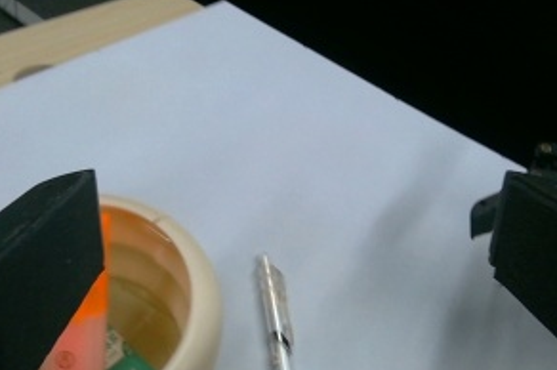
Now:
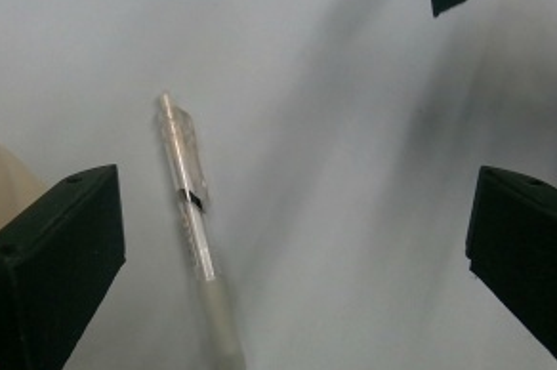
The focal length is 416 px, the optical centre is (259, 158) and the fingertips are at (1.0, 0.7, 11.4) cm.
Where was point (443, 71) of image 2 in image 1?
[471, 278]
